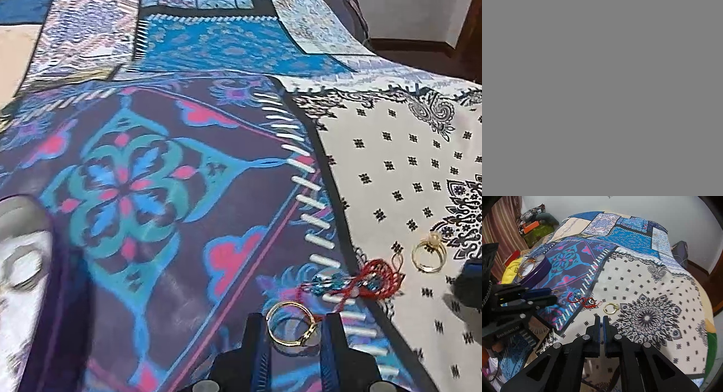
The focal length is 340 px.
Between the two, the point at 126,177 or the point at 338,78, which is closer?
the point at 126,177

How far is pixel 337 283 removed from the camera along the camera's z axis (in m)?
0.149

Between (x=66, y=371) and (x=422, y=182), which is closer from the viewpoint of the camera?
(x=66, y=371)

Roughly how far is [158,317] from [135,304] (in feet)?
0.038

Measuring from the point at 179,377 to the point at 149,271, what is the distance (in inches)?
1.86

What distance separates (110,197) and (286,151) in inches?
3.62

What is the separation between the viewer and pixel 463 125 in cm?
21.0

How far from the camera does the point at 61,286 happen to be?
0.361 ft

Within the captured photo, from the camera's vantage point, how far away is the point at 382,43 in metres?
1.669

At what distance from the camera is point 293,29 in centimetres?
50.3

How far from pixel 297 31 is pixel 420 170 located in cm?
39.2

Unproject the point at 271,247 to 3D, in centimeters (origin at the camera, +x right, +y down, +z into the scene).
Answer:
(1.4, 2.3, 15.4)

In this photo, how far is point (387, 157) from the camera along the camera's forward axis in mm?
192

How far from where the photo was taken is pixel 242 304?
0.137 m

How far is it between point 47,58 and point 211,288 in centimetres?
46.0

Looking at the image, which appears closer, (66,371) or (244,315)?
(66,371)

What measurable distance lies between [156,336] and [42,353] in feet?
0.155

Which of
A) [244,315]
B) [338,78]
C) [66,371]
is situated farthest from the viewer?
[338,78]

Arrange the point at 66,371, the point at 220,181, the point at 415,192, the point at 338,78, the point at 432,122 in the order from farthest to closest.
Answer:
the point at 338,78 > the point at 432,122 > the point at 415,192 > the point at 220,181 > the point at 66,371

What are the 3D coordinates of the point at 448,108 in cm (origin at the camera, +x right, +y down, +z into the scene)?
(15.6, -7.3, 22.4)

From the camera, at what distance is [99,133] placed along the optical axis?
183 millimetres

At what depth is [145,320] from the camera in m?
0.128

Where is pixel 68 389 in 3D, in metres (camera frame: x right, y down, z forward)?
(-0.067, 0.067, 0.101)
